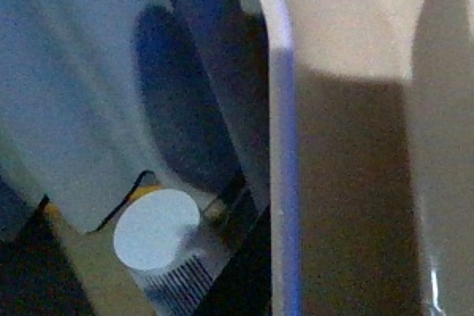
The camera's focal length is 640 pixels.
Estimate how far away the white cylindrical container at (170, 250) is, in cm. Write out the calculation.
Actual span ≈ 10.4 cm
Edges: (136, 280), (210, 228)
Apparent span = √((210 − 136)² + (280 − 228)²) = 90 px
Distance from the camera = focal length × actual span / apparent span = 640 × 10.4 / 90 = 74.0 cm
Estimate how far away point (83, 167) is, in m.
0.886
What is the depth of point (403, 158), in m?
0.090
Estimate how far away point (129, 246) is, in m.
0.761
